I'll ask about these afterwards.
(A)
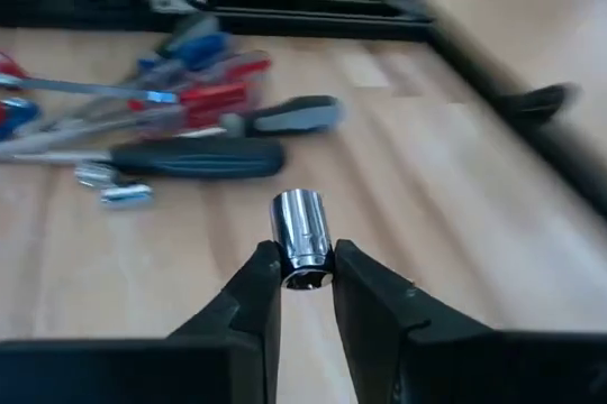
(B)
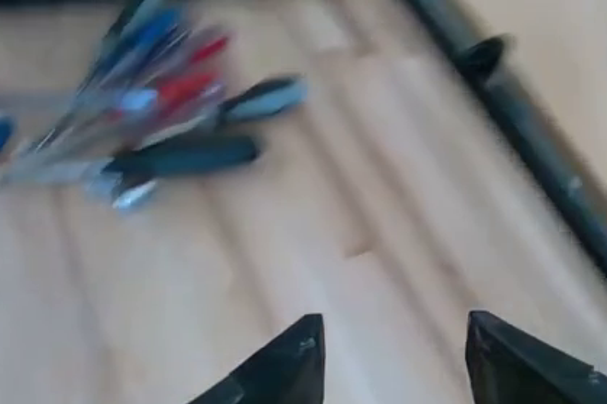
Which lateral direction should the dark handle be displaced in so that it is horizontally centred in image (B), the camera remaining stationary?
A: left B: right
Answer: B
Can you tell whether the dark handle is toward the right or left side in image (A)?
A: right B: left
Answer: B
